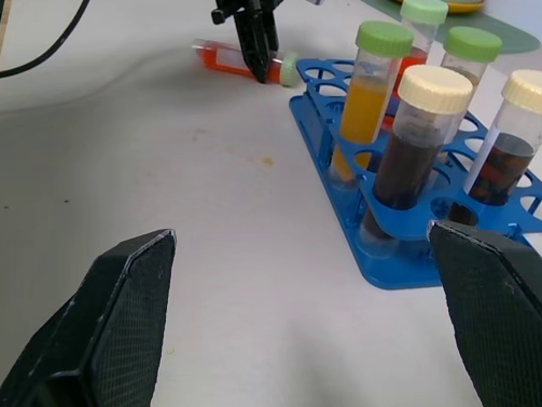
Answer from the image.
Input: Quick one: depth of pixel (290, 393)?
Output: From the lens, pixel (290, 393) is about 19.9 centimetres away.
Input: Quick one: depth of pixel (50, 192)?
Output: From the lens, pixel (50, 192) is about 28.5 centimetres away.
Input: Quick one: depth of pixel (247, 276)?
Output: From the lens, pixel (247, 276) is about 25.1 centimetres away.
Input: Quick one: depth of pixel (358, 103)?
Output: From the lens, pixel (358, 103) is about 28.6 centimetres away.
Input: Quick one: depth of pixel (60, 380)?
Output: From the lens, pixel (60, 380) is about 5.4 centimetres away.
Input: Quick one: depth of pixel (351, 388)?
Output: From the lens, pixel (351, 388) is about 20.4 centimetres away.
